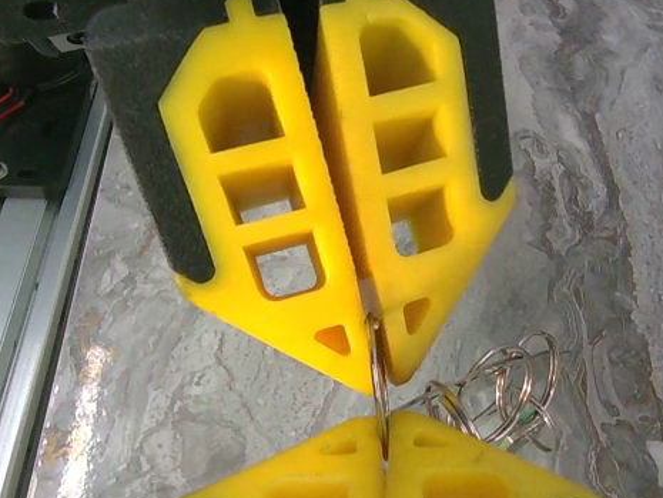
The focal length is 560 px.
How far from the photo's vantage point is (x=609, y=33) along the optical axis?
1.507 feet

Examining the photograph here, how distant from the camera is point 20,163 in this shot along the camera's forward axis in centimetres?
32.2

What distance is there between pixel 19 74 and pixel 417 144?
1.067 feet

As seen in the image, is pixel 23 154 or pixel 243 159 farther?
pixel 23 154

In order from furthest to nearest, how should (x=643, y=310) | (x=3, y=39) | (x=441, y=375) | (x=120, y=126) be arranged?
(x=643, y=310)
(x=441, y=375)
(x=3, y=39)
(x=120, y=126)

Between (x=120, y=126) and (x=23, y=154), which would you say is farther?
(x=23, y=154)

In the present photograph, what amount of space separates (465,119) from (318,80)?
23 mm

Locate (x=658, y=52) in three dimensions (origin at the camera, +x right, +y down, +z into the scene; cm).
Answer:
(28.2, -17.0, 45.2)

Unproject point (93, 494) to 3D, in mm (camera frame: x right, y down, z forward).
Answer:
(-99, 102, 243)

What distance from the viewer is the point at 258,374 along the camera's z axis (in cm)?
27.5

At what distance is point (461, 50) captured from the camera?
0.261ft

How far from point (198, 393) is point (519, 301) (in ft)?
0.579

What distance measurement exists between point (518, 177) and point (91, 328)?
0.266m

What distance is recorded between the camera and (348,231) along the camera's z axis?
8.9 cm

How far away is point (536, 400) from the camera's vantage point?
0.899 ft

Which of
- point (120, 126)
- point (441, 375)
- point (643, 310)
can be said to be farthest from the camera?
point (643, 310)

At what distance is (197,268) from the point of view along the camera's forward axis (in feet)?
0.265

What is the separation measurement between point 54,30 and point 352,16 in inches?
2.18

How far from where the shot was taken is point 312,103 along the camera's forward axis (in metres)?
0.090

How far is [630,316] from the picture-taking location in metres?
0.308

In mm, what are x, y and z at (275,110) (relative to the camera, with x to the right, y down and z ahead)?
(-8, -20, 79)
